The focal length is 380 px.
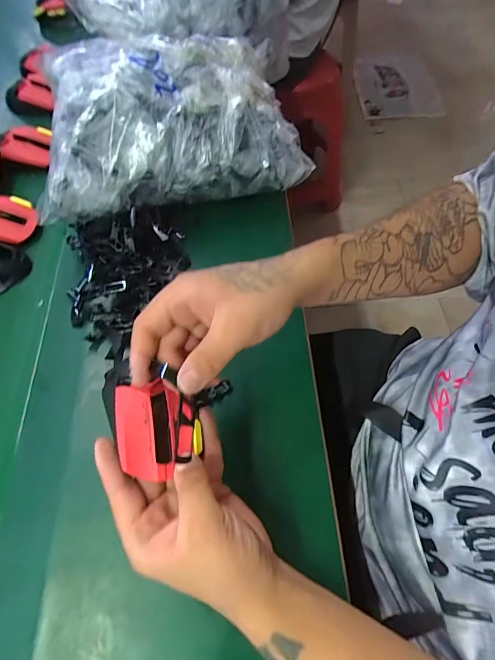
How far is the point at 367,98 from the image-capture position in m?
1.680

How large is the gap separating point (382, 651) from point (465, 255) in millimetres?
325

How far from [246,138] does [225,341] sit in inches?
11.50

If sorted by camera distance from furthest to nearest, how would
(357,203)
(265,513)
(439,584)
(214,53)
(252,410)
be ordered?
(357,203) > (214,53) > (252,410) > (265,513) > (439,584)

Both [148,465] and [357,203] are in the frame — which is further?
[357,203]

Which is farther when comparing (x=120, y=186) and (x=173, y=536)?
(x=120, y=186)

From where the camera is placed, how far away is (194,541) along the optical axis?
246mm

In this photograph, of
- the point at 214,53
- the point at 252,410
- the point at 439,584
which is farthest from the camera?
the point at 214,53

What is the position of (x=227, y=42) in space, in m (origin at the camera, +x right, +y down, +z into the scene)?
(-0.024, -0.350, 0.465)

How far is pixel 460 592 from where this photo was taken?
28.5 centimetres

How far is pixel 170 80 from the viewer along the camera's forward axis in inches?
16.22

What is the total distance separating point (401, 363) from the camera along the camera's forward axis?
1.634ft

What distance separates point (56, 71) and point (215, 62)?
0.589 ft

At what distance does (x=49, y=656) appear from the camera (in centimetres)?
29.4

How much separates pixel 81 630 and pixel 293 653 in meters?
0.171

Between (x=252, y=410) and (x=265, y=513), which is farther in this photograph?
(x=252, y=410)

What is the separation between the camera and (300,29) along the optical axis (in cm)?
90.6

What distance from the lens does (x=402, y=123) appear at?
1622mm

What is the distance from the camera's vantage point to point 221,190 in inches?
18.91

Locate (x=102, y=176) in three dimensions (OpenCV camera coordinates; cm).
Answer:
(-16.1, -17.0, 42.3)

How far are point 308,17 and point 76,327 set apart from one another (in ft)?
2.970

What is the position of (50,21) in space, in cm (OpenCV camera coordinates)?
(-37.7, -59.2, 73.3)

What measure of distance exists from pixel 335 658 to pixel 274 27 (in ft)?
2.378
